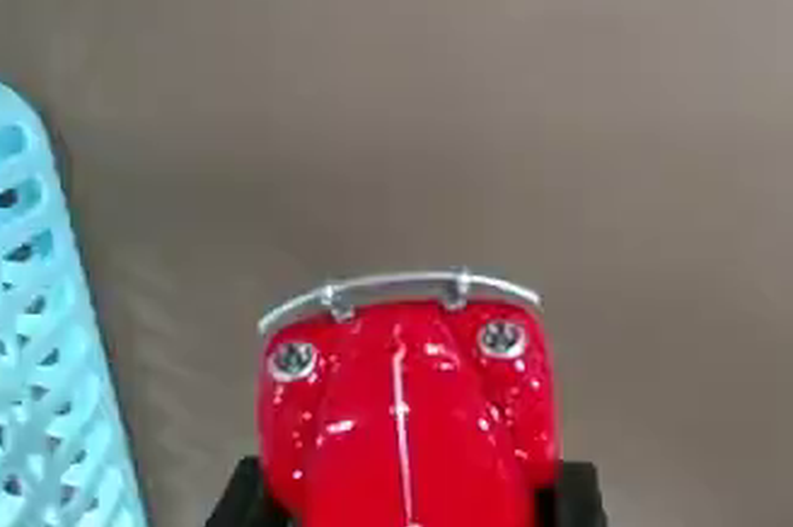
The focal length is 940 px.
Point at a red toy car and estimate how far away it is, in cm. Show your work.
Location: (404, 387)
Endpoints: (293, 520), (535, 520)
Apparent span = 535 - 293 = 242 px
Actual span: about 3.3 cm
Distance = focal length * actual span / apparent span = 940 * 3.3 / 242 = 12.8 cm
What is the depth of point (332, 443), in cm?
13.0
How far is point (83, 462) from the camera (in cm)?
32.5
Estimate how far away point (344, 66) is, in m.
0.345
